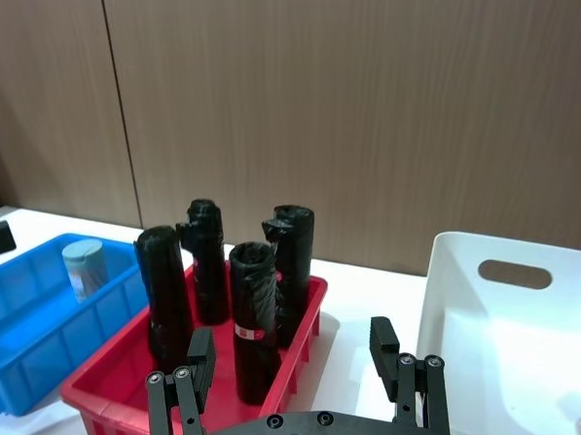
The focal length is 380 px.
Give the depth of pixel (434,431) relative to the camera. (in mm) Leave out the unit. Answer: 113
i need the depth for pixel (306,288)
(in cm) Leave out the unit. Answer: 44.3
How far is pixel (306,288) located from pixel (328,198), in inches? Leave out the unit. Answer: 8.0
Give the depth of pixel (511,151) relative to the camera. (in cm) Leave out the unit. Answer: 50.0
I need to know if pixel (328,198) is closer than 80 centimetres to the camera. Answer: Yes.
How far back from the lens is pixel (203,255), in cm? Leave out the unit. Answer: 45.2
